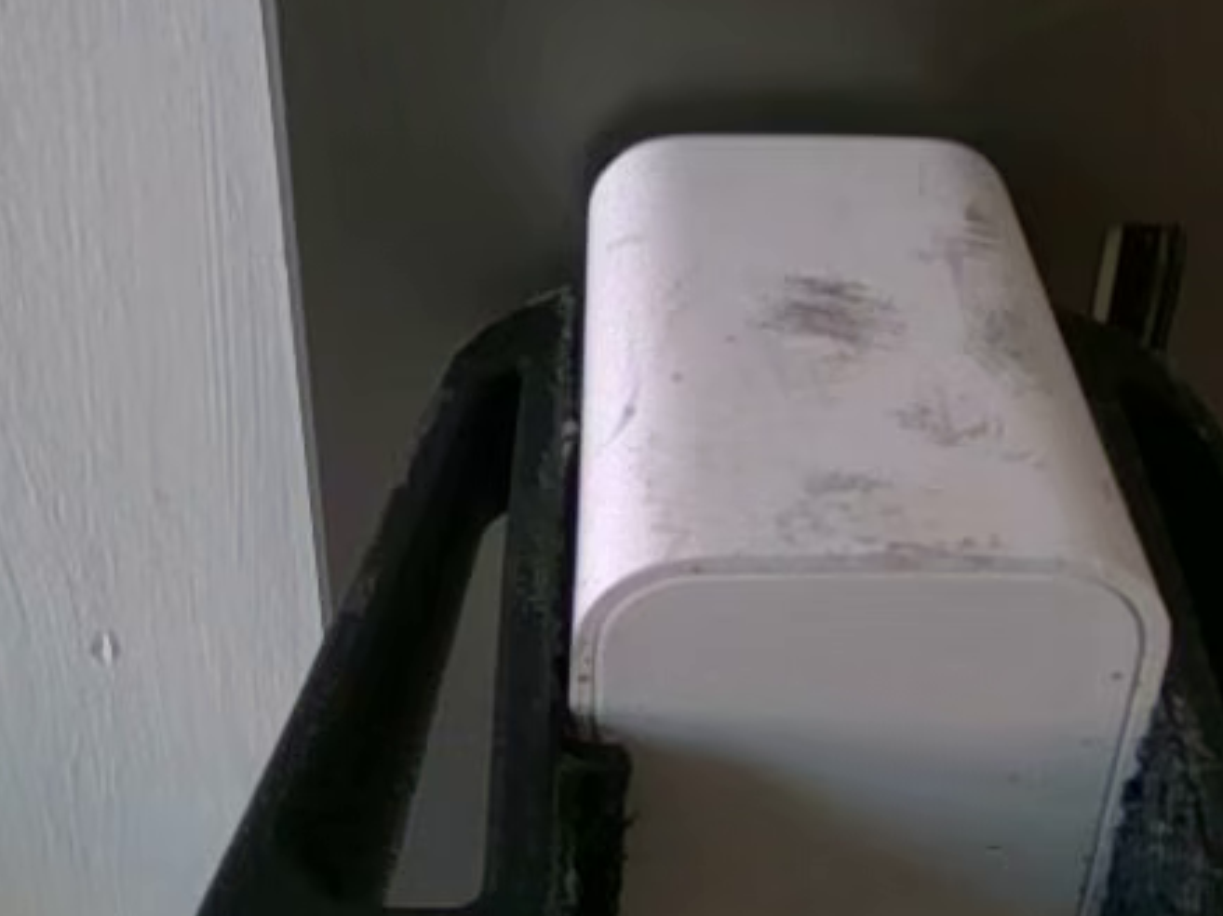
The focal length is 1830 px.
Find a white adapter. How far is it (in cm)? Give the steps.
Pixel: (866, 593)
Opposite edges: (570, 671), (1157, 686)
Span in pixels = sqrt((1157 - 570)^2 + (686 - 671)^2) = 587 px
True span: about 3.0 cm
Depth = focal length * true span / span in pixels = 1830 * 3.0 / 587 = 9.4 cm
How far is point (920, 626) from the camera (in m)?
0.091
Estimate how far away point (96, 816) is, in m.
0.165
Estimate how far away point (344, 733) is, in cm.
9.1
